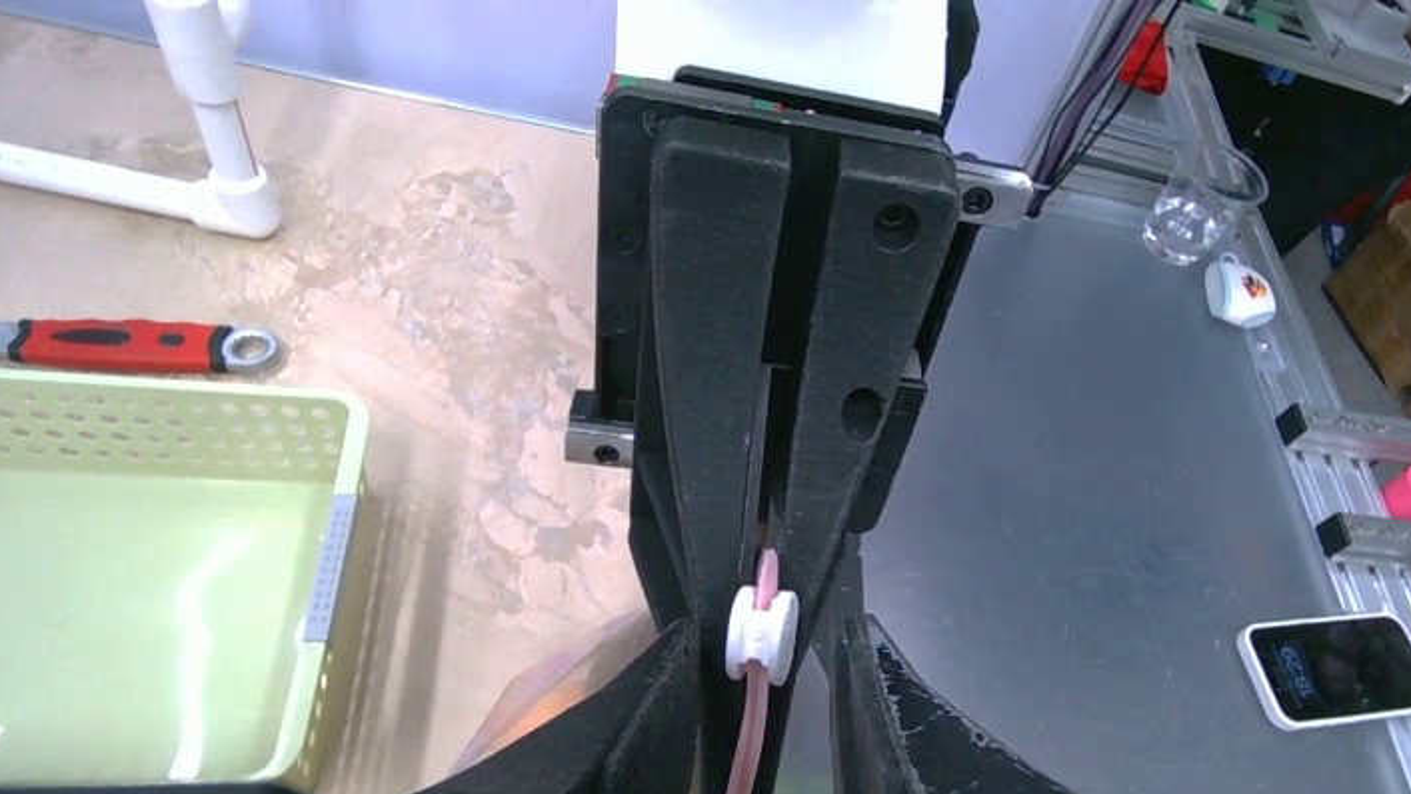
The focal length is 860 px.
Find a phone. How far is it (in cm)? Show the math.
Location: (1336, 669)
Edge pixels: (1332, 616), (1345, 722)
Size in pixels = √((1345 − 1332)² + (722 − 616)²) = 107 px
True size ≈ 8.0 cm
Distance from the camera = focal length × true size ÷ size in pixels = 860 × 8.0 ÷ 107 = 64.3 cm
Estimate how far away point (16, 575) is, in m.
0.446
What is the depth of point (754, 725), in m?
0.145
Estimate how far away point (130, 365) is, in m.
0.516
